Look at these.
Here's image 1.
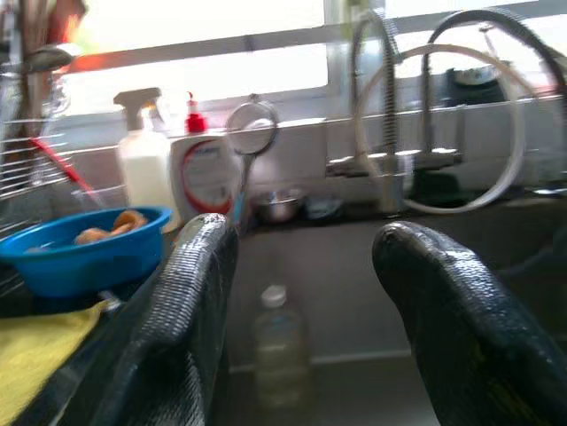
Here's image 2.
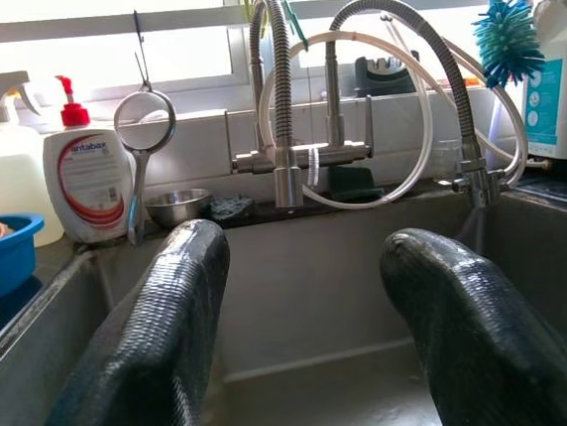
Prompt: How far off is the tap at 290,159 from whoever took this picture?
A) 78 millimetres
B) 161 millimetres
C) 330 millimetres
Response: C

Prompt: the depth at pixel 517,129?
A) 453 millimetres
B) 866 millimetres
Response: A

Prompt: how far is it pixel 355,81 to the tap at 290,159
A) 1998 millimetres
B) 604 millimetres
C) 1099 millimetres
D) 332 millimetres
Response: D

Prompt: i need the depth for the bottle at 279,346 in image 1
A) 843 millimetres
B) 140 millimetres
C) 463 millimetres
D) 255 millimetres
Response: C

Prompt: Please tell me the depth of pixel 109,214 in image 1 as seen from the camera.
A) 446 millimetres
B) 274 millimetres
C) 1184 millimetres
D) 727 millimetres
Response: A

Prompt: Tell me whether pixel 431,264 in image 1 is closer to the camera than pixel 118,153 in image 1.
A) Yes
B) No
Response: A

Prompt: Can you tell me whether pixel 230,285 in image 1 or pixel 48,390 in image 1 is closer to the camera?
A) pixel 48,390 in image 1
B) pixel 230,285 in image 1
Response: B

